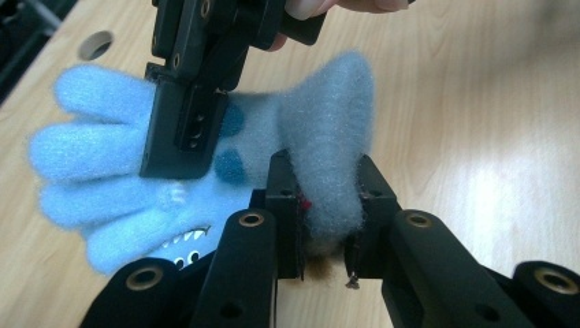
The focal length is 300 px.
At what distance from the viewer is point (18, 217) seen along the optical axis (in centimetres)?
27.9

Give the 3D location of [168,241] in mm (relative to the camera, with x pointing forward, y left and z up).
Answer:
(125, 51, -33)

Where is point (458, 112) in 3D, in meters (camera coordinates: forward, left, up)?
(0.225, -0.130, 0.039)

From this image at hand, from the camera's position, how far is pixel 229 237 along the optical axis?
0.065m

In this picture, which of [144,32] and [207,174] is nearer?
[207,174]

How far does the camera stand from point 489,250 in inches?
7.19

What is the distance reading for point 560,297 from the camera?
0.174ft

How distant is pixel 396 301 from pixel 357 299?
131 millimetres

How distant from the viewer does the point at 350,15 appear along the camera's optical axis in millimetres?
291

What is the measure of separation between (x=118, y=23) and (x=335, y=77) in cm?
40.1

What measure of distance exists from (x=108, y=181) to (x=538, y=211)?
0.792 ft

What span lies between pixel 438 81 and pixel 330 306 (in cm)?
19.3

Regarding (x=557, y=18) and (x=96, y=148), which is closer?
(x=96, y=148)

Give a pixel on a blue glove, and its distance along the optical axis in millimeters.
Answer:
(137,170), 120 millimeters

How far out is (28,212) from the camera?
279mm

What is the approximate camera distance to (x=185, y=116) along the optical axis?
0.115 metres

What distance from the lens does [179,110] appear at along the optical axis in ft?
0.384

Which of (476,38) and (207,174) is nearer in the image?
(207,174)
